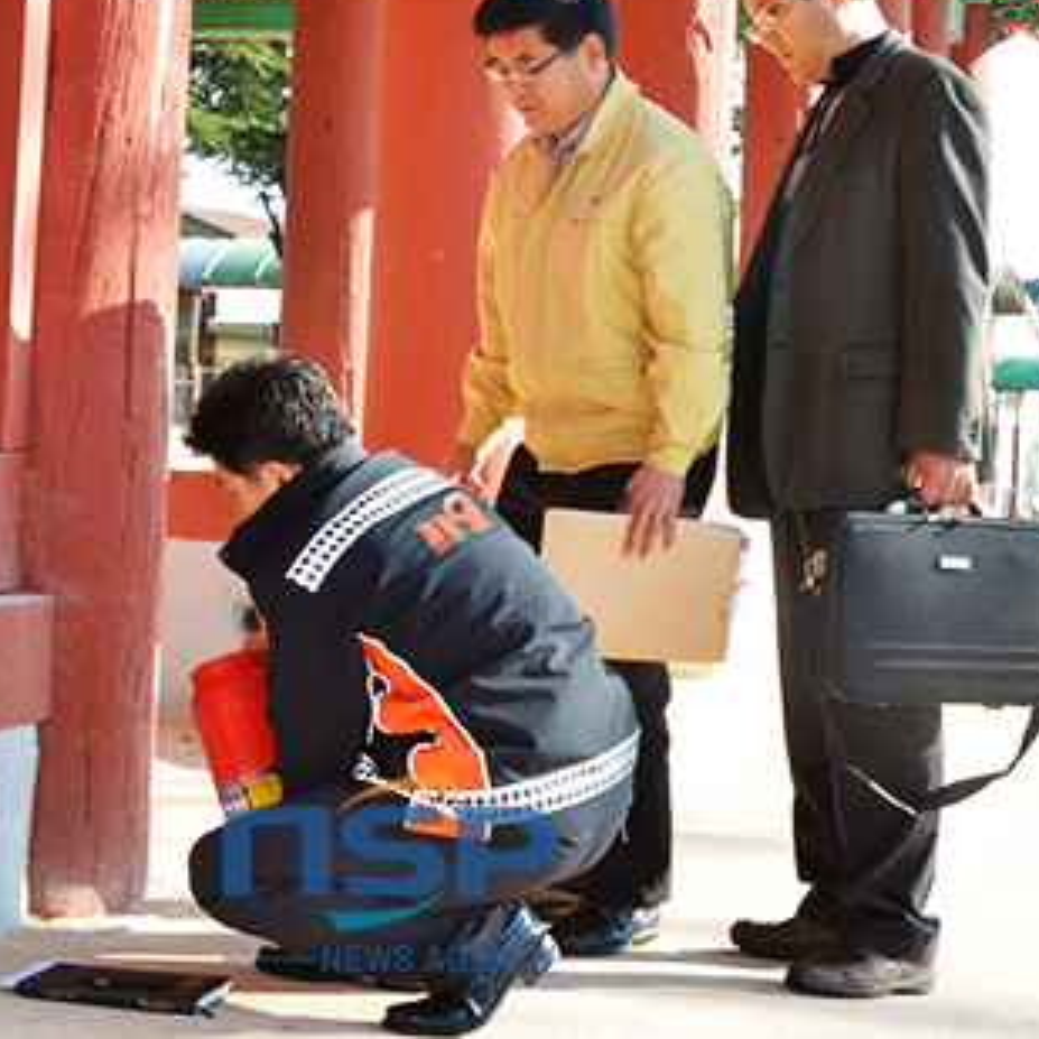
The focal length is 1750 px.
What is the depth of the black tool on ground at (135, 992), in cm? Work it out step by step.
Endpoints: (17, 979), (226, 997)
Physical size: about 32.0 cm
Size in pixels = sqrt((226 - 17)^2 + (997 - 979)^2) = 210 px
Depth = focal length * physical size / size in pixels = 1750 * 32.0 / 210 = 266.7 cm
